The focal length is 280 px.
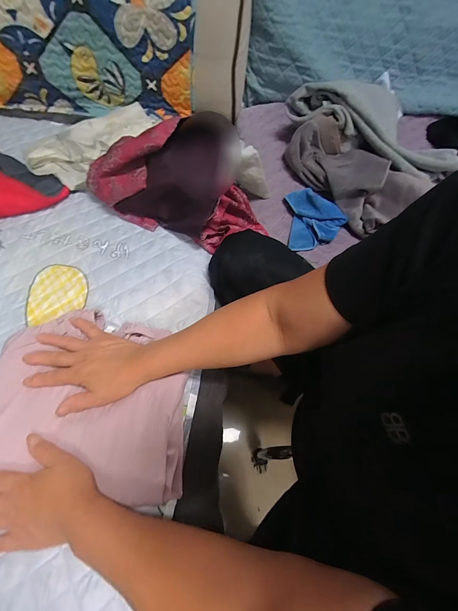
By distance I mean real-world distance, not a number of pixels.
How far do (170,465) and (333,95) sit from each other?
0.855 metres

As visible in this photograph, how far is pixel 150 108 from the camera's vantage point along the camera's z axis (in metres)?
0.818

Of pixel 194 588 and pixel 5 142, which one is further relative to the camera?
pixel 5 142

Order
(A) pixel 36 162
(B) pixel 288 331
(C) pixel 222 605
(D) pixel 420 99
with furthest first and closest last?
1. (D) pixel 420 99
2. (A) pixel 36 162
3. (B) pixel 288 331
4. (C) pixel 222 605

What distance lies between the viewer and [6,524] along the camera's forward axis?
0.340m

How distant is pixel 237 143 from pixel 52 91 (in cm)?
62.0

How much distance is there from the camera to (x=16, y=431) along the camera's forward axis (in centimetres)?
39.0

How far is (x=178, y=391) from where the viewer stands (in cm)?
41.3

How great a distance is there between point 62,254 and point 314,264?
1.751ft

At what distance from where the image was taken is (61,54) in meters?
0.747

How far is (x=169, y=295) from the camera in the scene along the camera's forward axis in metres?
0.520

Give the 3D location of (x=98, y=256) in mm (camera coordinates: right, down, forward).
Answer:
(-259, -98, 556)

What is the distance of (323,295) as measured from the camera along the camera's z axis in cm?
30.6

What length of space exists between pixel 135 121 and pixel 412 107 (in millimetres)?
894

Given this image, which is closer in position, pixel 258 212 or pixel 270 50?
pixel 258 212

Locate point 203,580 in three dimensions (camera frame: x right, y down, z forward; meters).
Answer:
(-0.022, 0.240, 0.245)

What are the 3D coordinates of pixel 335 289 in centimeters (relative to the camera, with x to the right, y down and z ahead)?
(11.5, -1.7, 30.1)

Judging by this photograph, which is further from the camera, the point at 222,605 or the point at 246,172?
the point at 246,172

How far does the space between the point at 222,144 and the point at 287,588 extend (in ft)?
2.200

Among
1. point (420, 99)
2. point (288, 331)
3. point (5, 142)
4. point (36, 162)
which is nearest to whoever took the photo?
point (288, 331)

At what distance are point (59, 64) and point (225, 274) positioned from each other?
79.3cm

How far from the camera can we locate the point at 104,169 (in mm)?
548

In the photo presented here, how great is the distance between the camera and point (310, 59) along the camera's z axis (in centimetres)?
78.3
